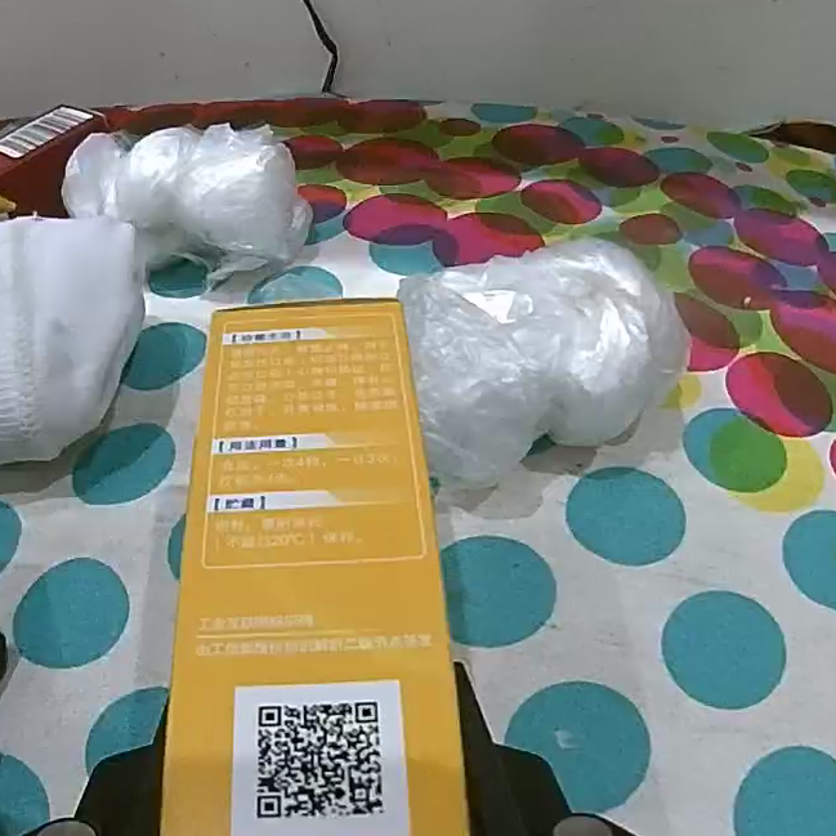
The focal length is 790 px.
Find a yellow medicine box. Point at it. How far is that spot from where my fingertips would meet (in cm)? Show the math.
Where the fingertips would meet: at (321, 706), depth ~ 12.9 cm
Yellow medicine box: at (316, 568), depth ~ 9.0 cm
Forward = object depth - fingertip depth = 9.0 - 12.9 = -3.9 cm
Right of the fingertips ~ -0.1 cm
Down from the fingertips ~ -2.7 cm
Straight-line distance = sqrt(forward**2 + right**2 + down**2) = sqrt((-3.9)**2 + (-0.1)**2 + (-2.7)**2) = 4.7 cm
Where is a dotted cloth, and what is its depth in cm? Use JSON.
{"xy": [768, 646], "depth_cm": 12.7}
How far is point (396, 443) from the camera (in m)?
0.10
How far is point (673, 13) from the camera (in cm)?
23.0
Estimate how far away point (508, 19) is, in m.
0.25
